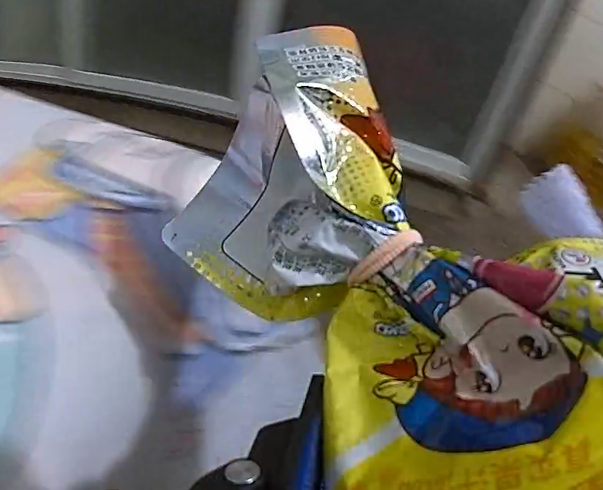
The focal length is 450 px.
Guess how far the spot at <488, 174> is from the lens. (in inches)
39.9
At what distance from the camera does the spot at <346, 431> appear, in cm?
8.3
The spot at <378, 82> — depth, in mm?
985
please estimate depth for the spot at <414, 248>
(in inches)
4.3
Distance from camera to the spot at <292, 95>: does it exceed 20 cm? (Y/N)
N.
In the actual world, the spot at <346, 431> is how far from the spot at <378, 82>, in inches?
39.6
